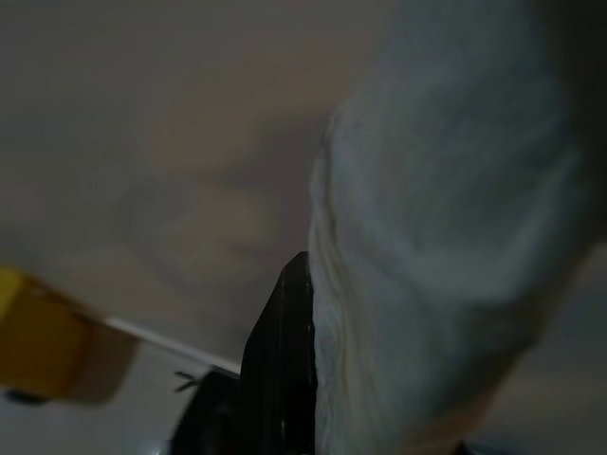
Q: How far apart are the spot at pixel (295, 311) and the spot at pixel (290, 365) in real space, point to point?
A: It comes to 11 mm.
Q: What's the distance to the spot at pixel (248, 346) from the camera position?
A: Estimated at 74 mm.
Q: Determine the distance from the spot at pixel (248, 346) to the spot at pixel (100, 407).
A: It comes to 1048 mm.
